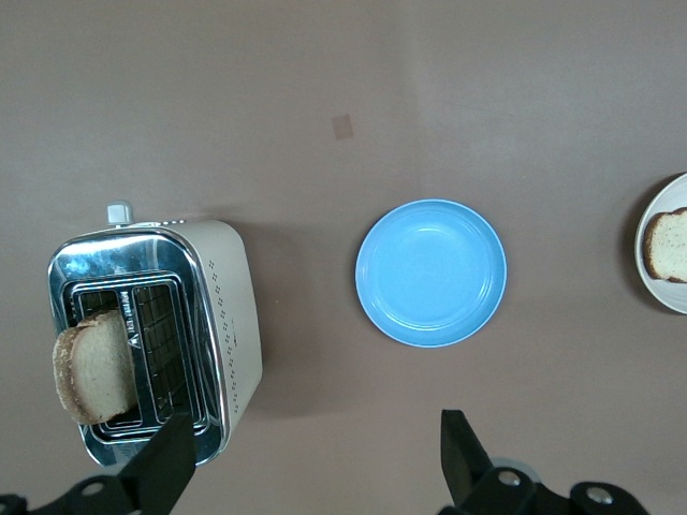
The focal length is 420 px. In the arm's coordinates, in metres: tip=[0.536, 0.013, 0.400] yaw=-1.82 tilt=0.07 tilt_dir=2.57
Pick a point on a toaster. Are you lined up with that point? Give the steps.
Toaster: at (175, 278)
Spot straight below the gripper: (346, 260)
Gap right in the picture ≈ -0.155 m
Gap up in the picture ≈ 0.014 m (measured parallel to the ground, though from here the point appears below the landing spot)
Picture right, in the arm's axes = (cos(yaw), sin(yaw)) = (cos(-1.82), sin(-1.82)) = (-0.247, -0.969)
Picture up, in the arm's axes = (-sin(yaw), cos(yaw)) = (0.969, -0.247)
Move = gap right × picture right + gap up × picture up = -0.155 × (-0.247, -0.969) + 0.014 × (0.969, -0.247) = (0.052, 0.147) m
Goal = tip + move = (0.536, 0.013) + (0.052, 0.147) = (0.588, 0.160) m
Distance to move = √(0.052² + 0.147²) = 0.156 m
Lined up (within 0.02 m)? 0.156 ≥ 0.02, so no
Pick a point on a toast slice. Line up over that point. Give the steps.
Toast slice: at (91, 354)
Spot straight below the gripper: (346, 260)
Gap right in the picture ≈ -0.228 m
Gap up in the picture ≈ -0.052 m
Picture right, in the arm's axes = (cos(yaw), sin(yaw)) = (cos(-1.82), sin(-1.82)) = (-0.247, -0.969)
Picture up, in the arm's axes = (-sin(yaw), cos(yaw)) = (0.969, -0.247)
Move = gap right × picture right + gap up × picture up = -0.228 × (-0.247, -0.969) + (-0.052) × (0.969, -0.247) = (0.006, 0.234) m
Goal = tip + move = (0.536, 0.013) + (0.006, 0.234) = (0.542, 0.247) m
Distance to move = √(0.006² + 0.234²) = 0.234 m
Already lined up (within 0.02 m)? 0.234 ≥ 0.02, so no
